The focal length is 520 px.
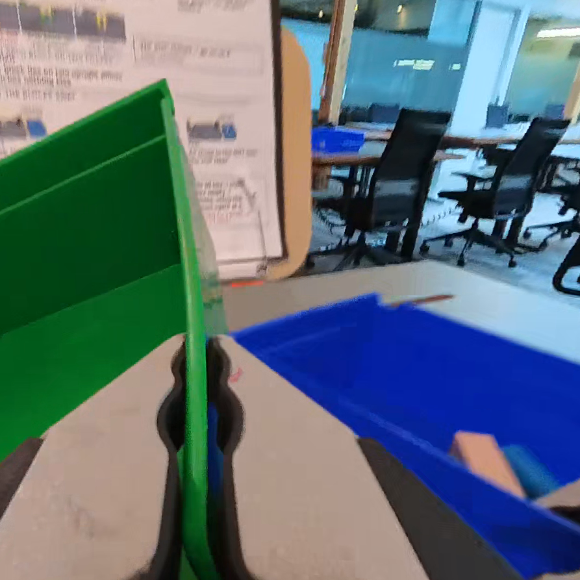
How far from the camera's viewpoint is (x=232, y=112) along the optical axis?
0.53 m

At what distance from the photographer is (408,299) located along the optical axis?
2.966 feet

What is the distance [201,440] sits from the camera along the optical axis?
105 mm

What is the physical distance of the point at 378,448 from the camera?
0.309ft

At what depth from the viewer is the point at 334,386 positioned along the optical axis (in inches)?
21.06

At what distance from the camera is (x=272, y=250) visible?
0.56 meters
